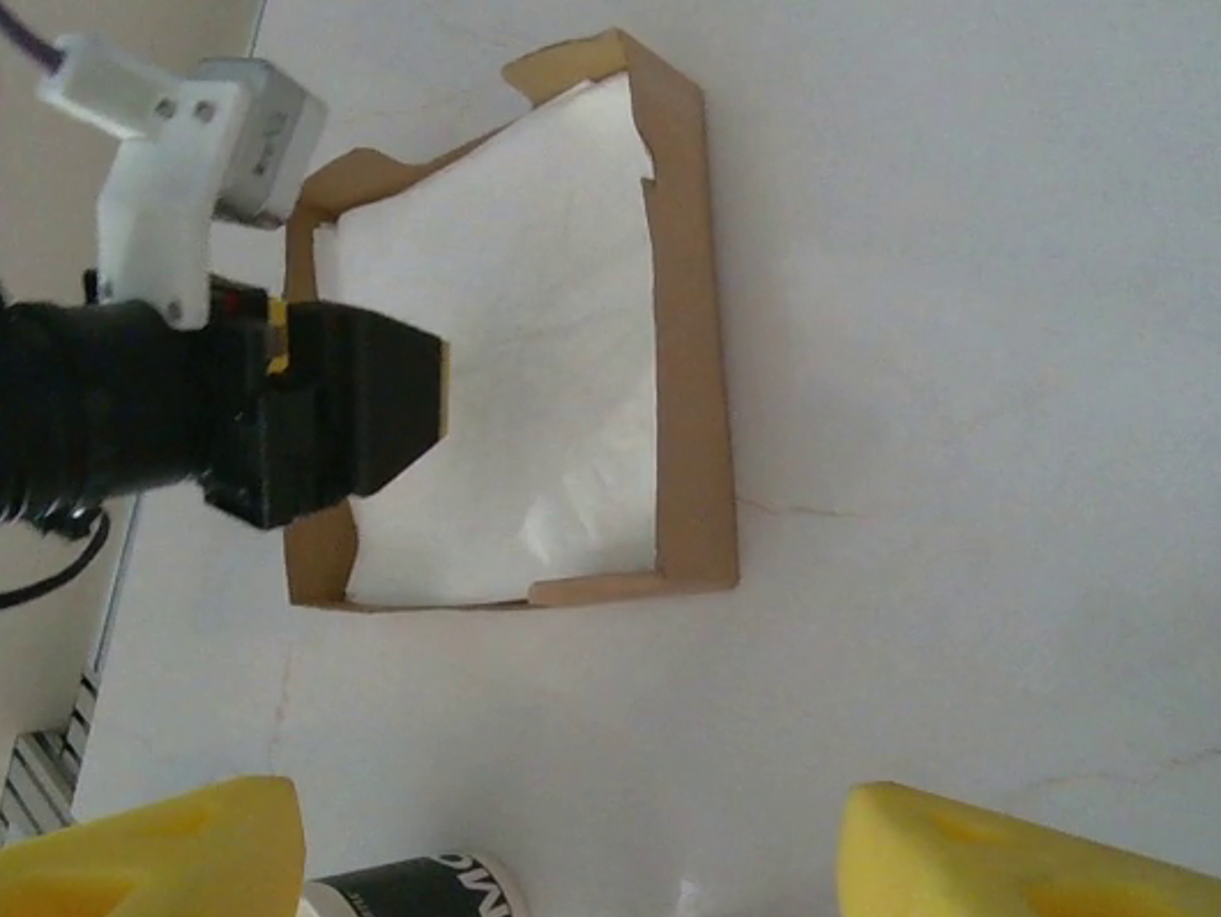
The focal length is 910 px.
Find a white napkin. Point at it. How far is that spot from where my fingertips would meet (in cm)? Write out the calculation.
Where the fingertips would meet: pixel (570, 819), depth ≈ 9.4 cm
White napkin: pixel (512, 254), depth ≈ 39.5 cm
Forward = object depth − fingertip depth = 39.5 − 9.4 = 30.1 cm
Right of the fingertips ≈ -2.1 cm
Down from the fingertips ≈ -13.9 cm
Straight-line distance = √(forward² + right² + down²) = √(30.1² + (-2.1)² + (-13.9)²) = 33.2 cm
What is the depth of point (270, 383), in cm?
26.0
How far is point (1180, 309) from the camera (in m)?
0.265
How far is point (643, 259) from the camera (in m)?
0.353
